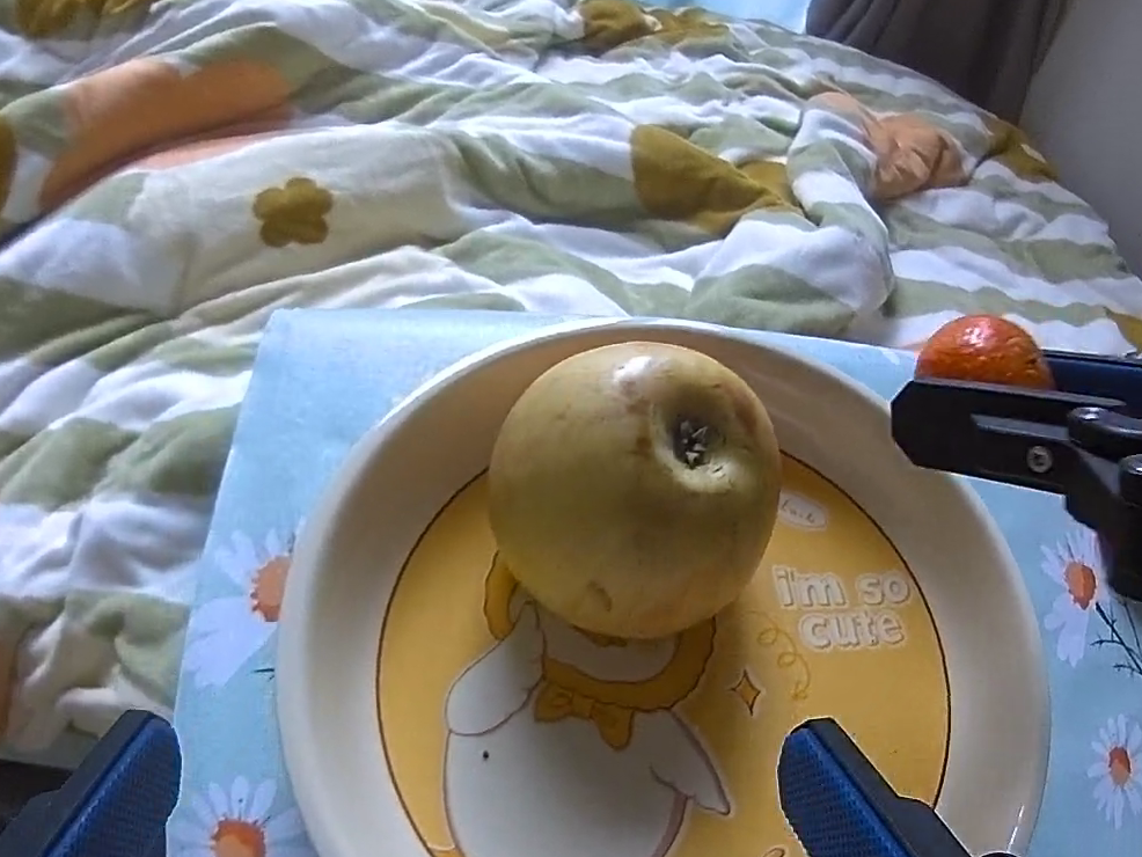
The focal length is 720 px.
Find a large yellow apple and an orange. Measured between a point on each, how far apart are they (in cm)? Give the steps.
Large yellow apple: pixel (632, 473), depth ≈ 14.2 cm
Orange: pixel (980, 348), depth ≈ 12.4 cm
Gap across the image ≈ 8.2 cm
Depth gap = 14.2 − 12.4 = 1.8 cm
Straight-line distance = √(gap across the image² + depth gap²) = √(8.2² + 1.8²) = 8.4 cm
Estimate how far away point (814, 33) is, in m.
1.062
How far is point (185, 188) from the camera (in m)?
0.520
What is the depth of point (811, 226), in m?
0.495
